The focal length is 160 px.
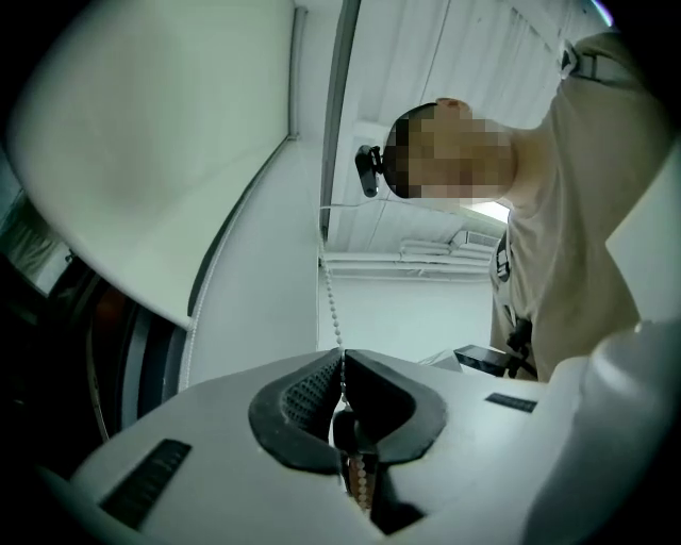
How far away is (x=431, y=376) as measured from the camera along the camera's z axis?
0.209ft

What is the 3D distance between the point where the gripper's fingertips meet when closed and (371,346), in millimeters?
1871

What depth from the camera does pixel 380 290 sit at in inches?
85.66

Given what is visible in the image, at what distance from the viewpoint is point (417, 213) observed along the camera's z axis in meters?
1.78

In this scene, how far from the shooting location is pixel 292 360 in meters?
0.09

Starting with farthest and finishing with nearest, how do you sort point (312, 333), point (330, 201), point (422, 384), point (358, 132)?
point (330, 201), point (358, 132), point (312, 333), point (422, 384)

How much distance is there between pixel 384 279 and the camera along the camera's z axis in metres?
2.27

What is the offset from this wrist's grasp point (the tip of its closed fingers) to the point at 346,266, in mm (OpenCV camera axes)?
(66, -122, 1898)

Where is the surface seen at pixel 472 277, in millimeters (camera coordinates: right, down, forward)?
(2426, 95, 2464)

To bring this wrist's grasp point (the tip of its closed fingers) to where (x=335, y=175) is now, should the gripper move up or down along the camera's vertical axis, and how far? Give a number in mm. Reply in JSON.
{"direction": "up", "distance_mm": 901}

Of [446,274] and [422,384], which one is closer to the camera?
[422,384]

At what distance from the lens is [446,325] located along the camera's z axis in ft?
6.39

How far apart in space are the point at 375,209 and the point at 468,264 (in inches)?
68.82

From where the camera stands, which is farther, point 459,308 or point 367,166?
point 459,308

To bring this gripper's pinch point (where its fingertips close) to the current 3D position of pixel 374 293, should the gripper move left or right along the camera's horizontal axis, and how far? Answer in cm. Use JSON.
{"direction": "right", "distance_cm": 44.7}

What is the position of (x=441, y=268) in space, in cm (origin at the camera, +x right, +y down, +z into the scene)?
(144.2, -4.8, 209.0)

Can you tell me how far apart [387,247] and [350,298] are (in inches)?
35.17

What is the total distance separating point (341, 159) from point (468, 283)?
2.79 meters

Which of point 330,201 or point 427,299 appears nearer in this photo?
point 330,201

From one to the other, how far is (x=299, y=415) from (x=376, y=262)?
78.76 inches

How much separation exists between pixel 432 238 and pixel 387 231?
0.73 m

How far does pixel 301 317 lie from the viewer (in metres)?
0.26

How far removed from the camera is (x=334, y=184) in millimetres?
1356

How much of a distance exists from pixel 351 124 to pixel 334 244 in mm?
1321

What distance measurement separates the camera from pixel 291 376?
0.225ft

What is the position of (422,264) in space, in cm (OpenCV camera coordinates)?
(112.6, -10.4, 205.6)

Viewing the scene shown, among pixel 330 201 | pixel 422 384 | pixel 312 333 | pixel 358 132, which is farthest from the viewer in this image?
pixel 330 201
